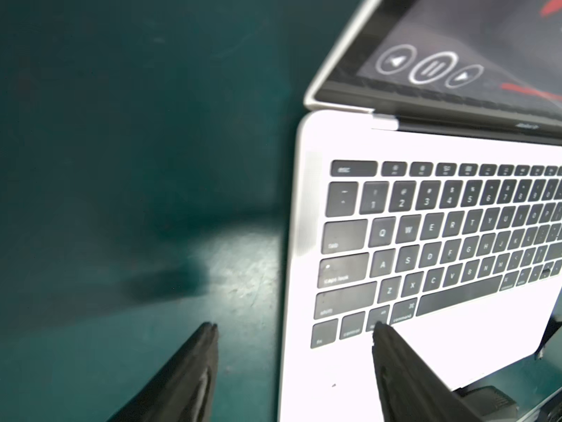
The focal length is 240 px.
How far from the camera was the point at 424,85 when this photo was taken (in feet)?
0.281

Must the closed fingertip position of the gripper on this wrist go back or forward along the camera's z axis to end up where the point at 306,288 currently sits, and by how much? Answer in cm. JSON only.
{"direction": "forward", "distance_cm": 2.6}

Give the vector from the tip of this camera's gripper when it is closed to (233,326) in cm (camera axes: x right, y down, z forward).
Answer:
(-3.0, 0.6, 2.6)

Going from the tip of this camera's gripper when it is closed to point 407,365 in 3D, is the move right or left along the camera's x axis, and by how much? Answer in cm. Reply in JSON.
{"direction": "right", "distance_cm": 3.1}

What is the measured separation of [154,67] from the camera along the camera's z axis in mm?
81

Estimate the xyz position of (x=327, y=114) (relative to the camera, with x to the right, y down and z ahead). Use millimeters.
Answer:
(20, -38, 97)

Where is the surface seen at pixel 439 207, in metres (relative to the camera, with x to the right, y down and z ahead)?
(0.095, -0.002, 0.134)

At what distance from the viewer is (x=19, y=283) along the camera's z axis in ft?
0.294

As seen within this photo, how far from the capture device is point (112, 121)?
83mm

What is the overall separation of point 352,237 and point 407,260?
47mm

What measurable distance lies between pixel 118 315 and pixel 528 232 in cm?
27.3

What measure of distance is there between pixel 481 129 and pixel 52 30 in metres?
0.189

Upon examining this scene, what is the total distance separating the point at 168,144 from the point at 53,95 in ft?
0.109

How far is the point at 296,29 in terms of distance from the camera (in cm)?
8.9

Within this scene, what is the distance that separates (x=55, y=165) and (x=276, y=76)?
0.268 ft

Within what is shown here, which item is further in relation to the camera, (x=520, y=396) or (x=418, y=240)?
(x=520, y=396)

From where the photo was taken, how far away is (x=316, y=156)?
10.1cm

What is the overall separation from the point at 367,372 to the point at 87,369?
160 mm

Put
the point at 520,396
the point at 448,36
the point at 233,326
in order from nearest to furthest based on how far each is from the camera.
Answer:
1. the point at 448,36
2. the point at 233,326
3. the point at 520,396

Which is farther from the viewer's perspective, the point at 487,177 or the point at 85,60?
the point at 487,177

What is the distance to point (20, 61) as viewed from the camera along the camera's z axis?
0.072 metres

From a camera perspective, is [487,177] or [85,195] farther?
[487,177]

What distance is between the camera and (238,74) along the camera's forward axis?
0.089 meters

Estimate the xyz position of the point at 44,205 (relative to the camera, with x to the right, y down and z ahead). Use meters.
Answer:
(-0.079, -0.002, 0.085)

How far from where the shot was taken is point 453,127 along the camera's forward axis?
11.9 cm

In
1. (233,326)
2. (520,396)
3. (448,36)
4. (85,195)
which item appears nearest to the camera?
(448,36)

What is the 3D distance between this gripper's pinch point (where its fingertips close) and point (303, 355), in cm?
5.2
